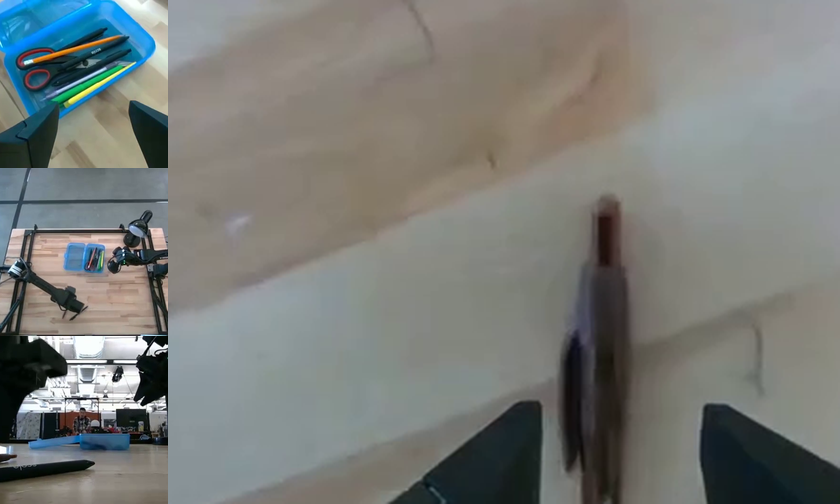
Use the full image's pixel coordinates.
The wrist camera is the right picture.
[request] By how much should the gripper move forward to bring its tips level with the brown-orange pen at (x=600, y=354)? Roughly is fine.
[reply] ~3 centimeters
